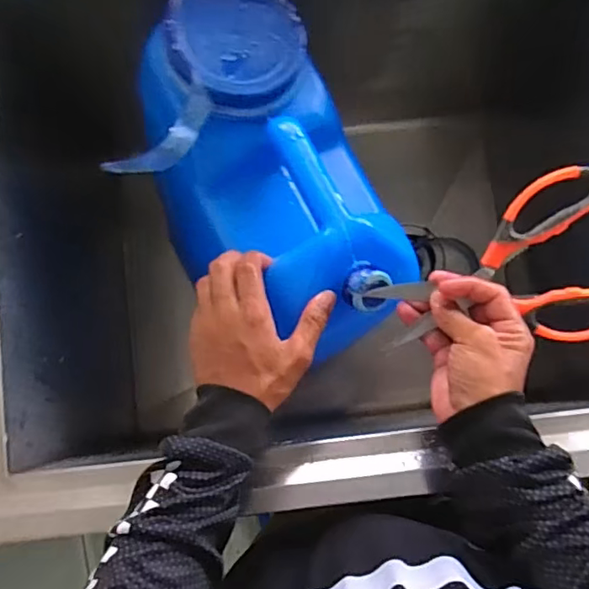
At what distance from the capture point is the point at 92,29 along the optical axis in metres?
0.729

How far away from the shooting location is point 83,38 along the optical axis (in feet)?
2.359

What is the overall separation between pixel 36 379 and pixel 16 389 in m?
0.034

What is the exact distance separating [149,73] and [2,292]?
0.787 feet

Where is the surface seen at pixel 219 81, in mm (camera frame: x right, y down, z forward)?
(-62, -172, 486)

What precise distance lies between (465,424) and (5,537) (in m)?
0.393

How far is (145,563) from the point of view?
35.7 cm

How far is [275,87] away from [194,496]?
345 millimetres

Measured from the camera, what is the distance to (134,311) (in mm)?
890

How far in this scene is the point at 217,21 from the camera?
50.2 centimetres

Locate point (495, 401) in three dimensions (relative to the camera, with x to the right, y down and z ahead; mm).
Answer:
(142, 79, 389)

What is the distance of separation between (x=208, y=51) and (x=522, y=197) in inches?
11.14

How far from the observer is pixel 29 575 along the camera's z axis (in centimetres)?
54.2

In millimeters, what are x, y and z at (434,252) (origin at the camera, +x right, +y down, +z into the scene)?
(226, -59, 908)

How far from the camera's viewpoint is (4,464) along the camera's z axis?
481 millimetres

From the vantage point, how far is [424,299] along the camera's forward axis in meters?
0.457

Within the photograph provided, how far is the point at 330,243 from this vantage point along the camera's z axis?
0.465 metres
